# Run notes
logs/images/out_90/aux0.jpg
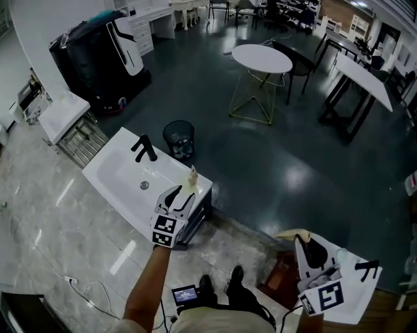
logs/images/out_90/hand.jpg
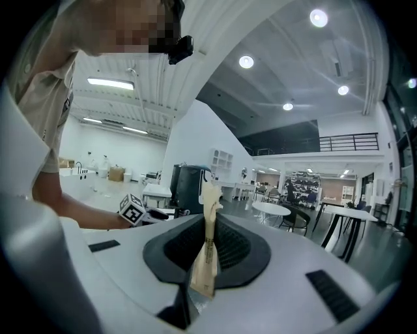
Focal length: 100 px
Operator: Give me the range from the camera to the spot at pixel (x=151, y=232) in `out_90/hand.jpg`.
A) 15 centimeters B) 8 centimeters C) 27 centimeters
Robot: B)
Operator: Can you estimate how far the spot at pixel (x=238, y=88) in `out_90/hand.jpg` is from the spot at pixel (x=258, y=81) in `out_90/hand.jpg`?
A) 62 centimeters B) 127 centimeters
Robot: B)
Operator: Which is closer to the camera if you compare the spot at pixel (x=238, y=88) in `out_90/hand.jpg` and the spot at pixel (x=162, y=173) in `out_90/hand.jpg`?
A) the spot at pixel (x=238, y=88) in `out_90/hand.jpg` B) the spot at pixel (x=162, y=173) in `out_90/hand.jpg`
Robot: B)
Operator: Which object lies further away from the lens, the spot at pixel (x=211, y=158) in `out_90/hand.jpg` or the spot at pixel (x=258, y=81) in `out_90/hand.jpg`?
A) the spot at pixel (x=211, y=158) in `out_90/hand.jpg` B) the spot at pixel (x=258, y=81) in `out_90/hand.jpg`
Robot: B)
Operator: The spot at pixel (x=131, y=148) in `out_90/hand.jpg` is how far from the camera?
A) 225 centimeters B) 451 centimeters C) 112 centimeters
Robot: B)
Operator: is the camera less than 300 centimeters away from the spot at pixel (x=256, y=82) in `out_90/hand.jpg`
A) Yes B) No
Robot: B)
